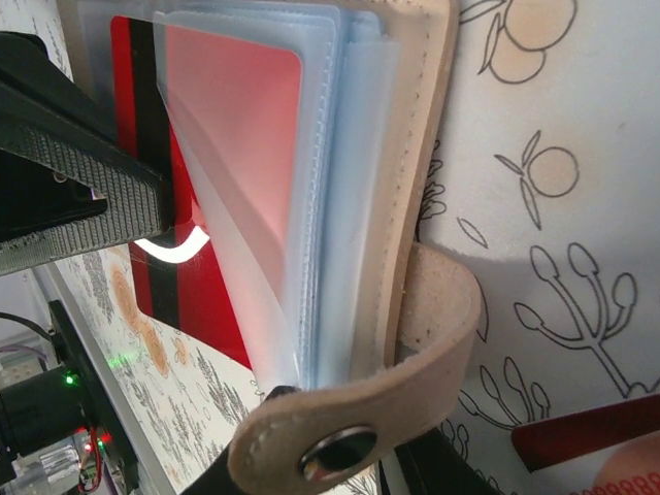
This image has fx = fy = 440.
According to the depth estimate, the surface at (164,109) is 11cm from the camera.
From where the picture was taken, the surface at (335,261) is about 9cm away.
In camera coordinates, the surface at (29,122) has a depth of 11cm.
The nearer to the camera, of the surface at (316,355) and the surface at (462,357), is the surface at (462,357).
